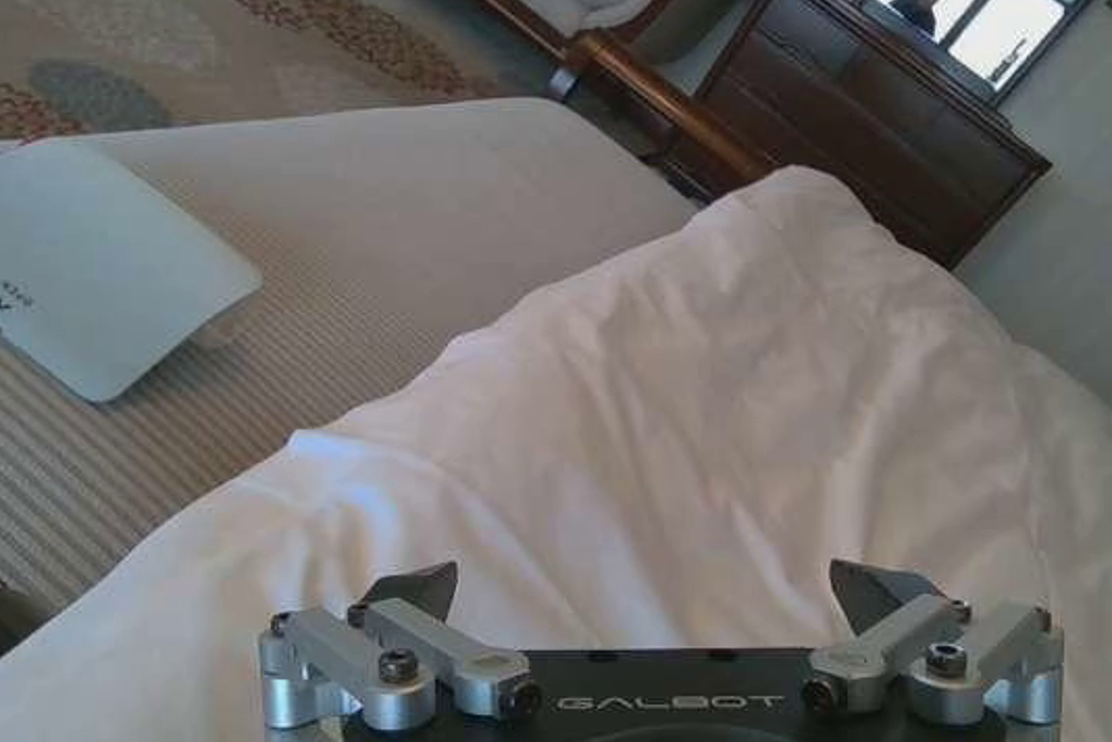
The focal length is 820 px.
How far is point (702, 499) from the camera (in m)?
0.51
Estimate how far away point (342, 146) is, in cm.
98.4
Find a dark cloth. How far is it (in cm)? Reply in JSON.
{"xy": [911, 5], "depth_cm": 297.8}
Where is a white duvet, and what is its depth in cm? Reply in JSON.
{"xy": [767, 394], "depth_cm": 69.1}
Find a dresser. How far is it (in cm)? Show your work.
Position in the image: (817, 86)
Opposite edges: (737, 32), (1004, 210)
Size in the image = √((1004 - 737)² + (210 - 32)²) = 321 px
Actual size ≈ 108.7 cm
Depth = focal length · actual size / size in the image = 820 · 108.7 / 321 = 277.7 cm
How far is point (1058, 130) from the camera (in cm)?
297.6
